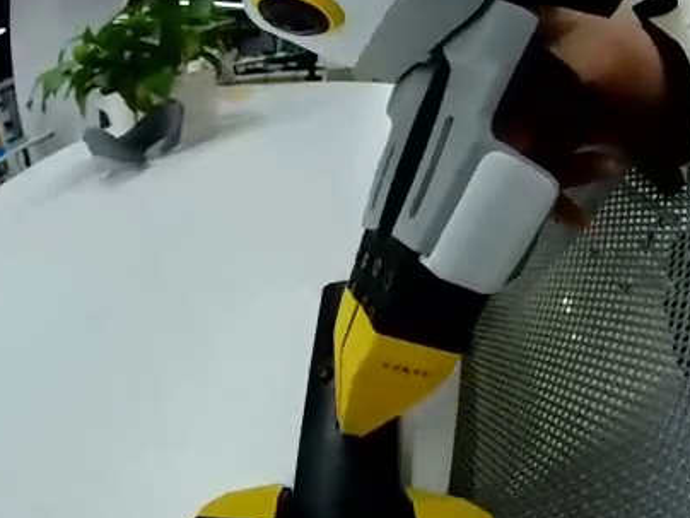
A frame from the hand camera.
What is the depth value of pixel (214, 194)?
Close to 14.0 inches.

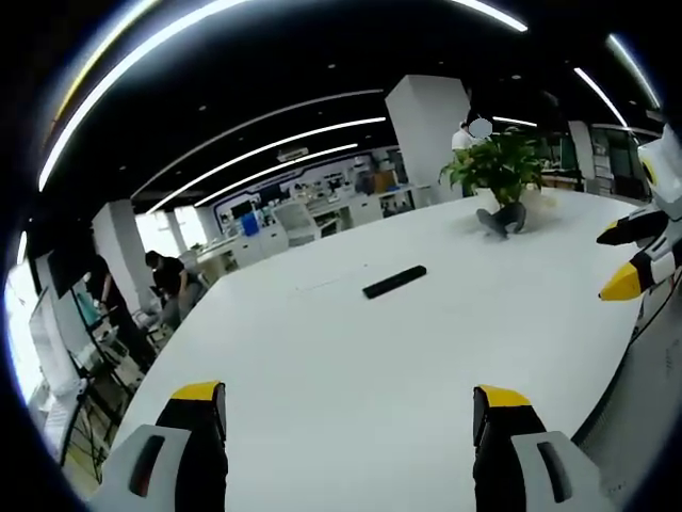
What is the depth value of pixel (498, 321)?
Close to 11.1 inches.

